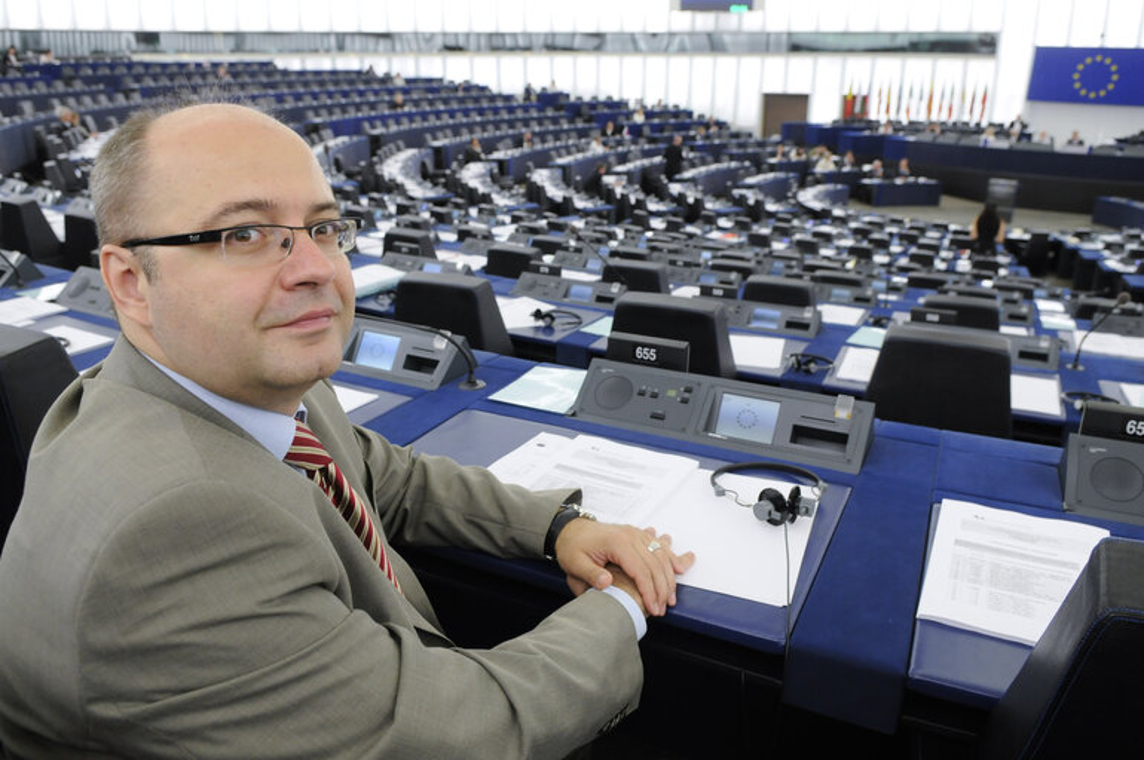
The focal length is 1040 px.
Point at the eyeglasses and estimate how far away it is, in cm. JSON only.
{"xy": [263, 241], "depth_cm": 78.9}
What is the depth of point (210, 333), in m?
0.771
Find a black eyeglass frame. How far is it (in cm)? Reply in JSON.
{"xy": [220, 232], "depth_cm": 76.8}
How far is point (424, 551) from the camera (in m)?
1.102
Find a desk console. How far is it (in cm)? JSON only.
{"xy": [730, 413], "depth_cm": 130.5}
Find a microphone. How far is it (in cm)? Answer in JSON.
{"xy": [461, 349], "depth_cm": 149.3}
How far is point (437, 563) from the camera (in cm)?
111.3
